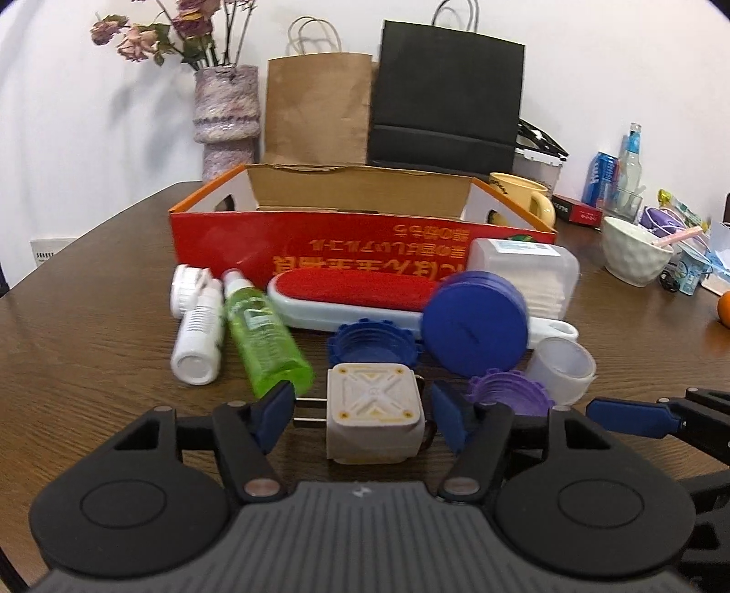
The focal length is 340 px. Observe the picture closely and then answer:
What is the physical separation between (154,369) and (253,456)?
0.16m

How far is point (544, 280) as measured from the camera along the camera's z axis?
0.768 feet

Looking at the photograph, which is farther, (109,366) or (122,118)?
(122,118)

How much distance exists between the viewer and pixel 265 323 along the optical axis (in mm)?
189

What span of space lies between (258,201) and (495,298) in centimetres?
37.6

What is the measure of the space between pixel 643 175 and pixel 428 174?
24.76 inches

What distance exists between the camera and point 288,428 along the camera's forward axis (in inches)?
6.46

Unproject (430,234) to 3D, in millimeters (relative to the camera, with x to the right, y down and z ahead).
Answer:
(51, -53, 252)

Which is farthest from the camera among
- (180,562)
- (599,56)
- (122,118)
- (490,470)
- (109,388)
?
(122,118)

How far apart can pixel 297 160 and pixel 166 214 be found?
26.0 centimetres

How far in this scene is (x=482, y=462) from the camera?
68 mm

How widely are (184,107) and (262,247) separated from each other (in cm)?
61.1

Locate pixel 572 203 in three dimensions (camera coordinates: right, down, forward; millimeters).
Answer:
(411, -199, 560)

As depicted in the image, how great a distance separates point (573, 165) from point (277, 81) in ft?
2.14

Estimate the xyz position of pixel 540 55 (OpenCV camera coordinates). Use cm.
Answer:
(36.7, -51.6, 49.4)

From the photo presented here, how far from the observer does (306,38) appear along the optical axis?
0.51m

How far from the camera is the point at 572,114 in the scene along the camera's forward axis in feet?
1.81

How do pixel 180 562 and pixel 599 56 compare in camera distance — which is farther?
pixel 599 56

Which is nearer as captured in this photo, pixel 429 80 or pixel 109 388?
pixel 109 388

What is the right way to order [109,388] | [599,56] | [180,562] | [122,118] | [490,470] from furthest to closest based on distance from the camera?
[122,118] > [599,56] > [109,388] > [490,470] > [180,562]

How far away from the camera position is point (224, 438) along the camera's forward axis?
0.08 m

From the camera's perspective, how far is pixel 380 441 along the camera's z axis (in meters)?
0.12

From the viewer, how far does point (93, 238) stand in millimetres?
368
